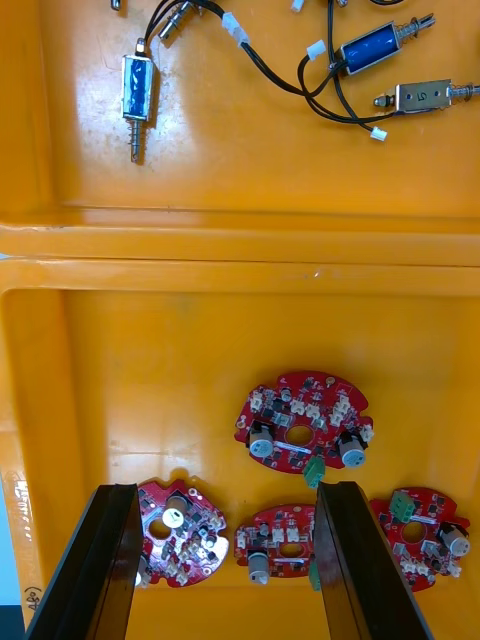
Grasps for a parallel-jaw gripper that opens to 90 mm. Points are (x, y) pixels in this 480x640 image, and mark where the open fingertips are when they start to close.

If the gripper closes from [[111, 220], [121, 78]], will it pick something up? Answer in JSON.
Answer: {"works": false, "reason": "finger_hits_object"}

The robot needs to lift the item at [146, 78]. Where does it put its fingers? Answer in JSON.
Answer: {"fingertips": [[106, 107], [172, 116]]}

